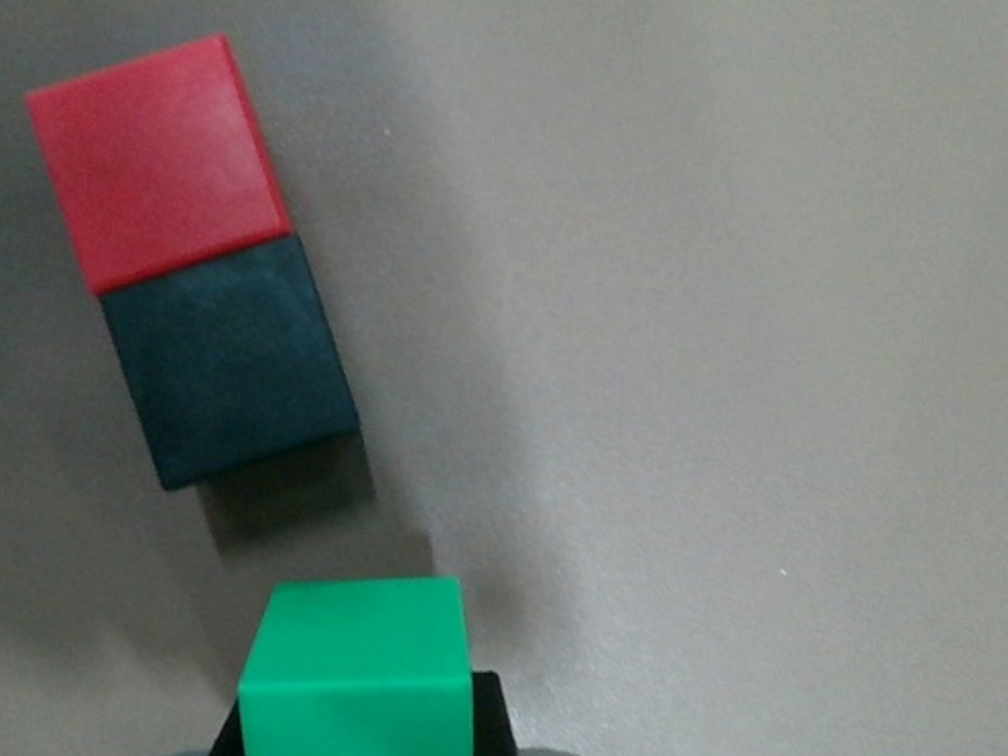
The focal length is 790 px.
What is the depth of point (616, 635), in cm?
17.4
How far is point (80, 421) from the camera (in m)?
0.164
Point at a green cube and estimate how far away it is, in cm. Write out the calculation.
Pixel: (354, 685)
Endpoints: (244, 732), (471, 721)
Size in the image = sqrt((471 - 244)**2 + (732 - 721)**2) = 227 px
Actual size ~ 3.5 cm
Depth = focal length * actual size / size in the image = 790 * 3.5 / 227 = 12.2 cm
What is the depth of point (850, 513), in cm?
17.9
